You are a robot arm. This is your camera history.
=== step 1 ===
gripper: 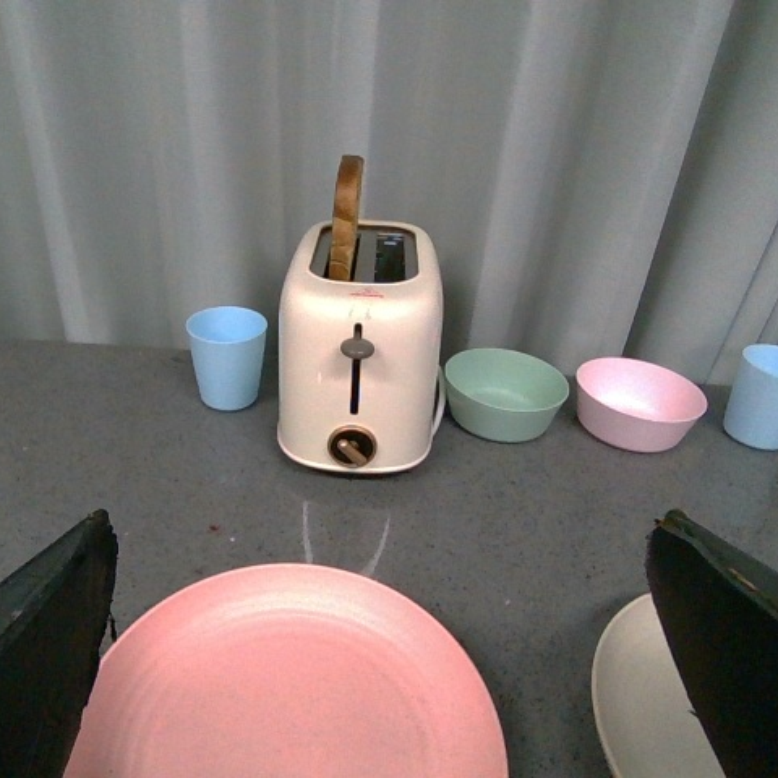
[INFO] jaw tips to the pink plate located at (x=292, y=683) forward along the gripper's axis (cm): 17.4
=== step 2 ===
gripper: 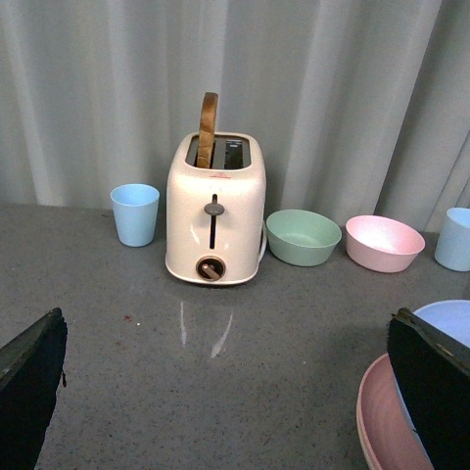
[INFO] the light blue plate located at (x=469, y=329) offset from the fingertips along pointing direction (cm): 23.2
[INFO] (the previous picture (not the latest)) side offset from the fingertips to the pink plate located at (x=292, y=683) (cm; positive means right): -2.6
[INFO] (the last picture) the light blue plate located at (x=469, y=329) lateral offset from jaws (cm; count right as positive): +28.9
